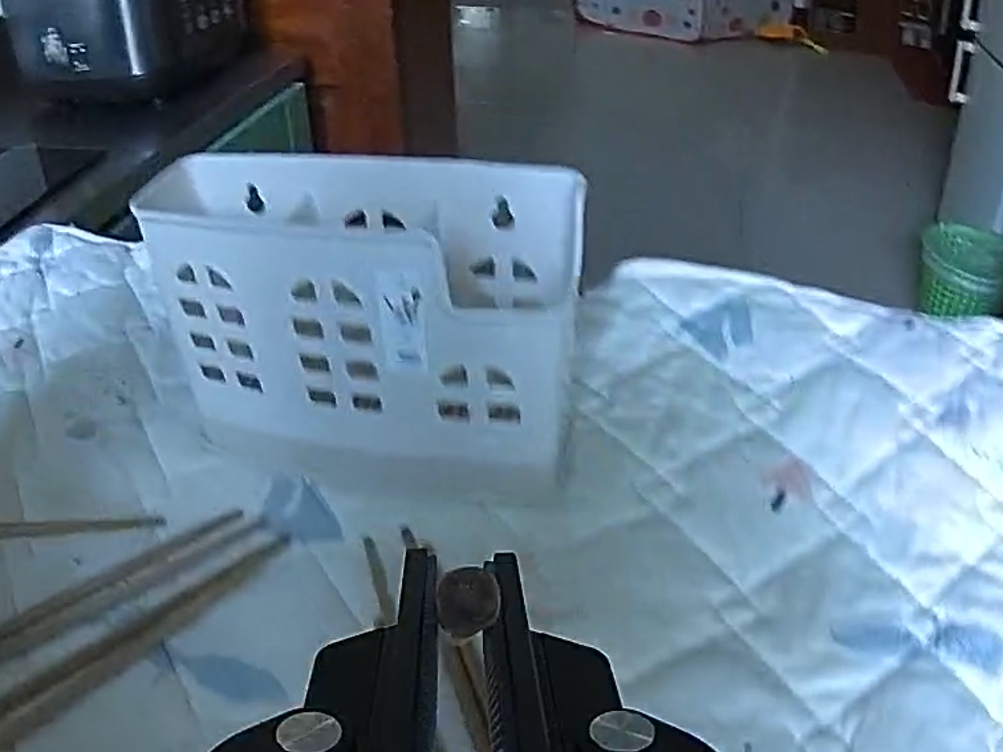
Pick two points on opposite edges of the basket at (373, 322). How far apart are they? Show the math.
Actual size ≈ 15.8 cm
Edge pixels: (340, 484), (361, 157)
Apparent size = sqrt((361 - 340)^2 + (484 - 157)^2) = 328 px
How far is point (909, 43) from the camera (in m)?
3.476
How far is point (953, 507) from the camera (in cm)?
34.8
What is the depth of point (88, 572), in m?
0.361
